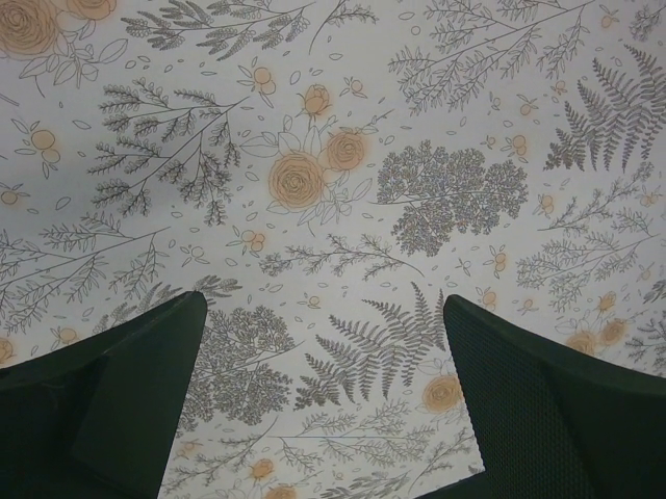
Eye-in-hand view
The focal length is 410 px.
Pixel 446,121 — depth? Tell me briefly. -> From the viewpoint of this photo, pixel 446,121 is 29.9 cm away.
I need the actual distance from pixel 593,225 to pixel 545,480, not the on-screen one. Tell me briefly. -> The direct distance between pixel 593,225 and pixel 545,480 works out to 34.6 cm.
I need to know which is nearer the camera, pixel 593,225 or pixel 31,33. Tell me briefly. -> Between pixel 31,33 and pixel 593,225, the nearer to the camera turns out to be pixel 31,33.
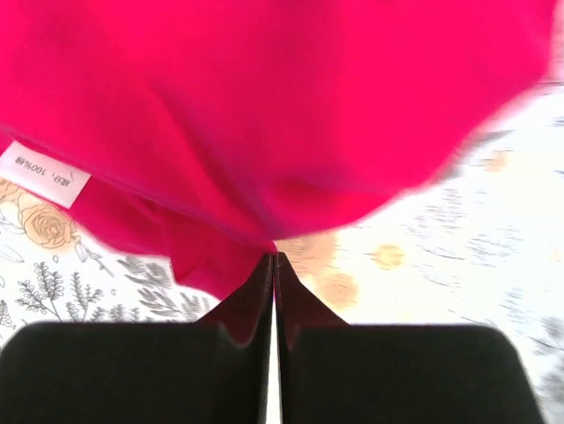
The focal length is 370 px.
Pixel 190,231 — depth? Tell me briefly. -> From the viewpoint of this photo, pixel 190,231 is 19.1 cm away.
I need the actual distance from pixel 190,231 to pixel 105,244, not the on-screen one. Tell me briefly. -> The direct distance between pixel 190,231 and pixel 105,244 works out to 5.4 cm.
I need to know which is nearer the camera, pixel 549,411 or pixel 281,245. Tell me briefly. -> Between pixel 281,245 and pixel 549,411, the nearer to the camera turns out to be pixel 281,245.
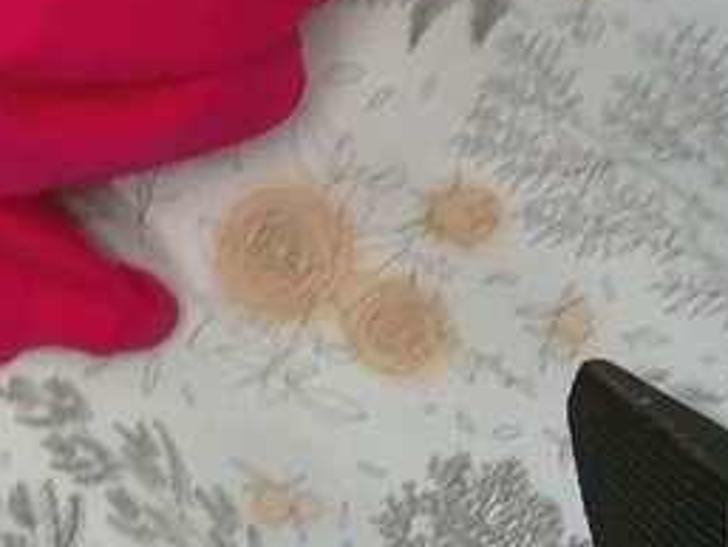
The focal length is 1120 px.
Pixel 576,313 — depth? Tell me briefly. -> From the viewpoint of this photo, pixel 576,313 is 32.9 cm away.
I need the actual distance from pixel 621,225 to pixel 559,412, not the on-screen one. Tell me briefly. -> The direct distance between pixel 621,225 and pixel 559,412 works out to 5.7 cm.
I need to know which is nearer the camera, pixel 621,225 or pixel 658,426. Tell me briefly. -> Between pixel 658,426 and pixel 621,225, the nearer to the camera turns out to be pixel 658,426.
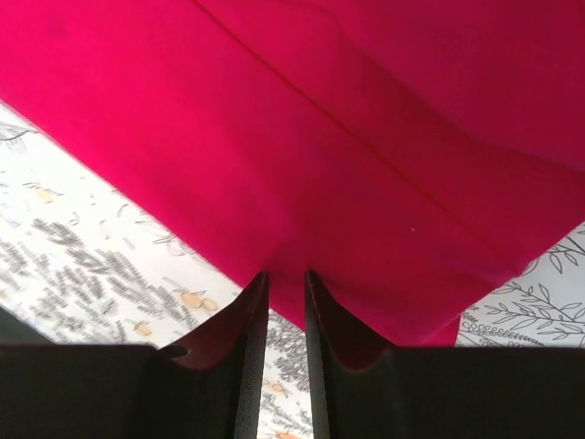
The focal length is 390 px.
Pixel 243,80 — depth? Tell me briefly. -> From the viewpoint of this photo, pixel 243,80 is 11.6 cm away.
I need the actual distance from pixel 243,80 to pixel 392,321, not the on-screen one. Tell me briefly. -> The direct distance between pixel 243,80 and pixel 392,321 works out to 10.3 cm.
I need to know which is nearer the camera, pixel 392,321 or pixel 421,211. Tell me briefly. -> Between pixel 421,211 and pixel 392,321, the nearer to the camera turns out to be pixel 421,211.
